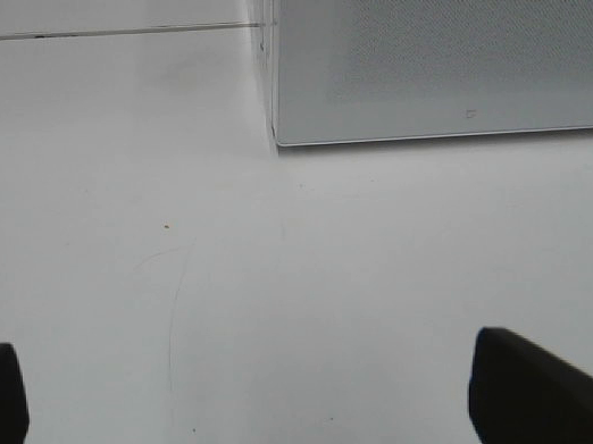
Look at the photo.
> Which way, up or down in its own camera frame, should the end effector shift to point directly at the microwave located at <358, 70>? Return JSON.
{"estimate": "up"}
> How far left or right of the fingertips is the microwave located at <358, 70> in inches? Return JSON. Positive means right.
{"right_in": 3.8}
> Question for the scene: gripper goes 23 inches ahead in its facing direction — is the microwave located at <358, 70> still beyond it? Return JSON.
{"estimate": false}
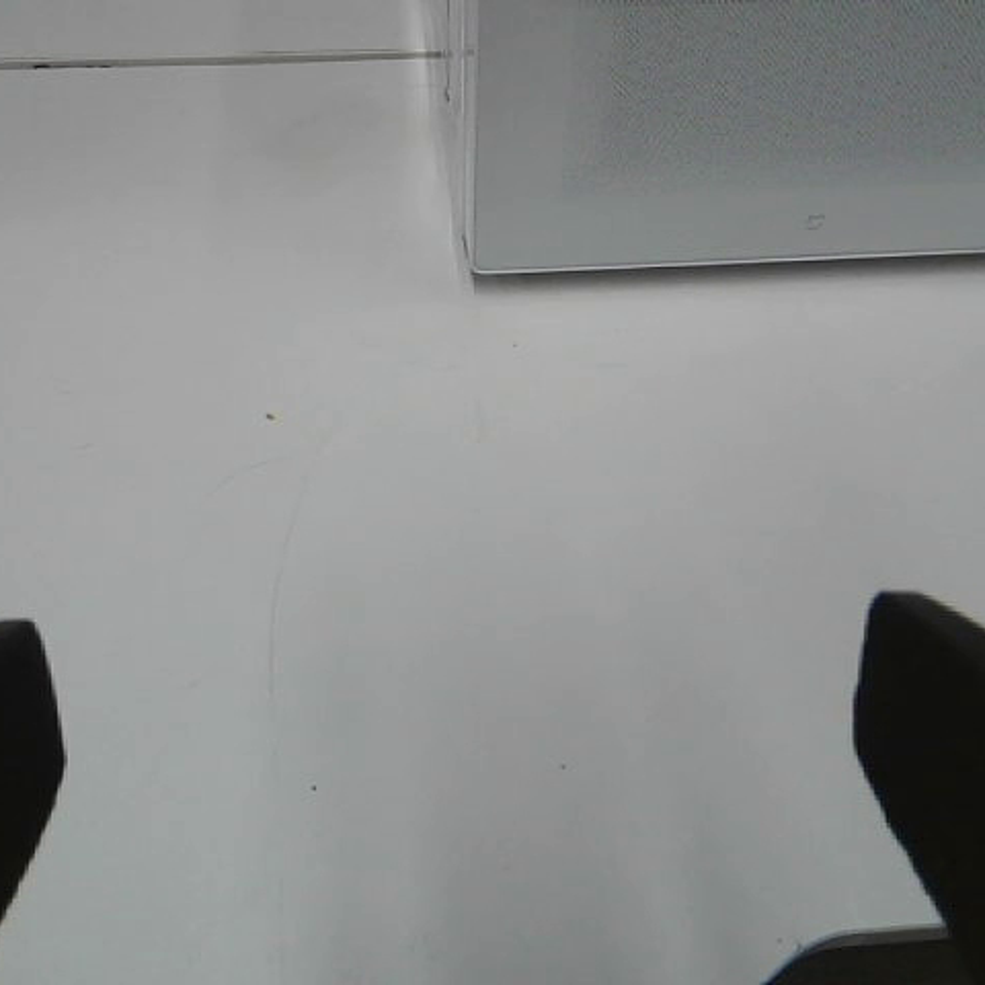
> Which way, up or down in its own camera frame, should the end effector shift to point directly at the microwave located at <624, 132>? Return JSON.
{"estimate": "up"}
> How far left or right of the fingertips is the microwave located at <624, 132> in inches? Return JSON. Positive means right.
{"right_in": 3.2}
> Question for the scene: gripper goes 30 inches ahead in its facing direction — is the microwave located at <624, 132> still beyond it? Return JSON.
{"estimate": false}
